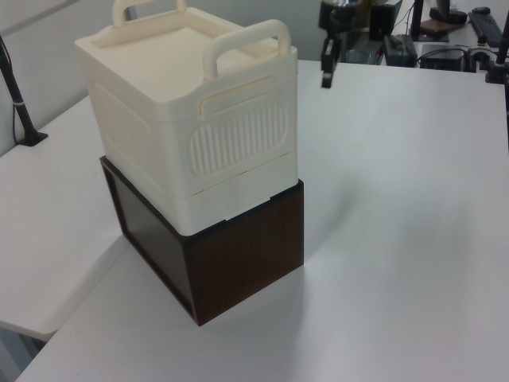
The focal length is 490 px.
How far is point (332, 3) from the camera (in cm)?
97.3
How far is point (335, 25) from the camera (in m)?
0.984
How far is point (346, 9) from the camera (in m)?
0.969
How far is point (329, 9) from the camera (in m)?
0.975
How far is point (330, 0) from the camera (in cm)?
96.1
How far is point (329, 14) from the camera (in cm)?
97.9
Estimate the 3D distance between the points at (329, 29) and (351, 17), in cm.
4.8
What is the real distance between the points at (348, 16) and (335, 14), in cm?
2.8
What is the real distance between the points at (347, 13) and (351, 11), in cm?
0.8
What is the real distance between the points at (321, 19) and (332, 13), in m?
0.029
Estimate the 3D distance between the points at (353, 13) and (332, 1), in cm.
5.5
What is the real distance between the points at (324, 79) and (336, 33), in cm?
10.8
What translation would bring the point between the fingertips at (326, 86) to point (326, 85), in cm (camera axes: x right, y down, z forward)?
-0.2, 0.1, -1.4
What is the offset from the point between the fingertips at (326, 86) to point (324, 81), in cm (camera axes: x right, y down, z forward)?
-0.6, -0.6, -1.9
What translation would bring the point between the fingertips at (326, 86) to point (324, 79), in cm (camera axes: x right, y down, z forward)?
-0.7, -1.1, -2.1
